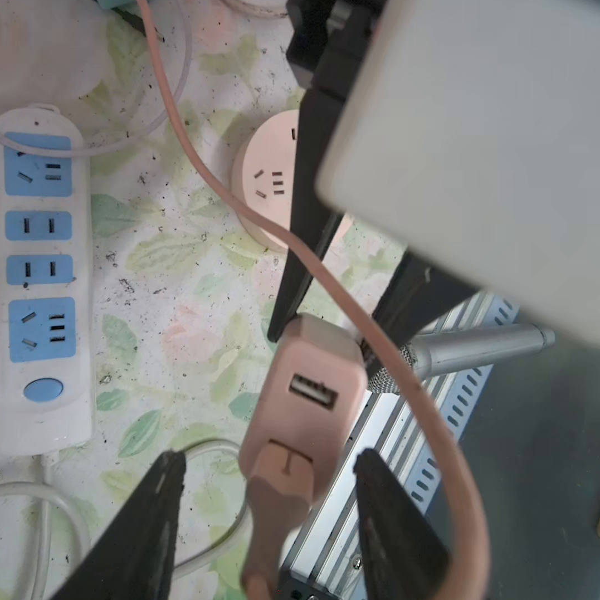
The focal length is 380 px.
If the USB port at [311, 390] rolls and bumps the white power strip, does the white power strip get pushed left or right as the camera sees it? Left
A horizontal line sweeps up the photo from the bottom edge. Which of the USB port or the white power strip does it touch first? The USB port
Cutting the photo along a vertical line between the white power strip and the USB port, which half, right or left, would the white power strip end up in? Left
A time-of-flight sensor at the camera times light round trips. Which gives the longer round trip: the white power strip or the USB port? The white power strip
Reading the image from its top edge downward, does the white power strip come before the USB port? Yes
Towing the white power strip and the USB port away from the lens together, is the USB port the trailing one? Yes
